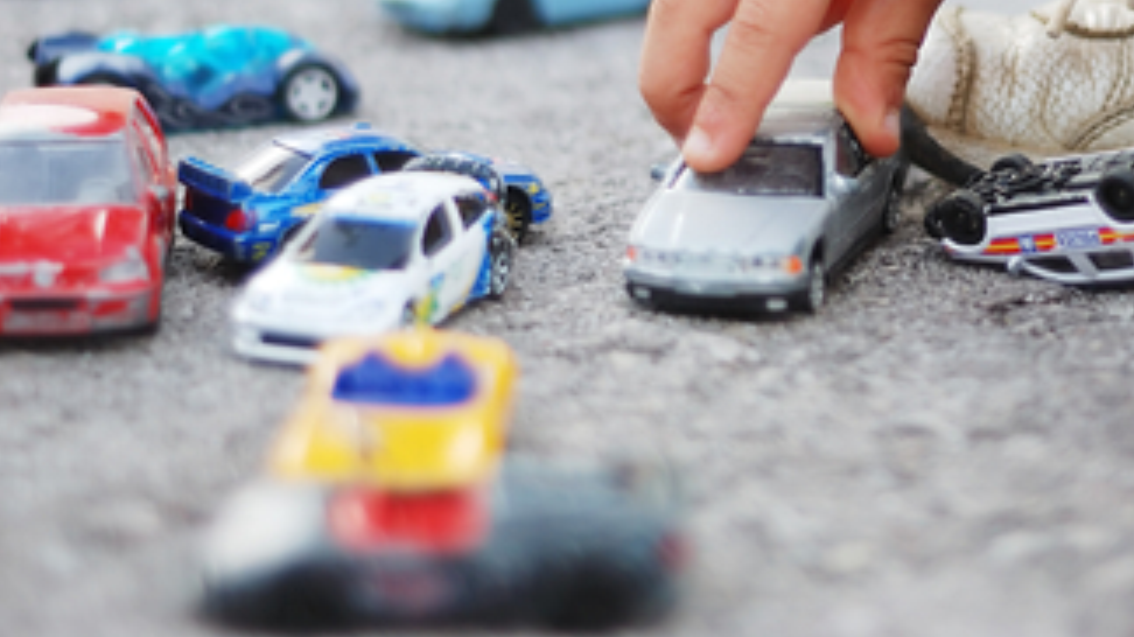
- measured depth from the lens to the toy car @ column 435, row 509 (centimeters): 49.1
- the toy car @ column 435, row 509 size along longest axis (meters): 0.083
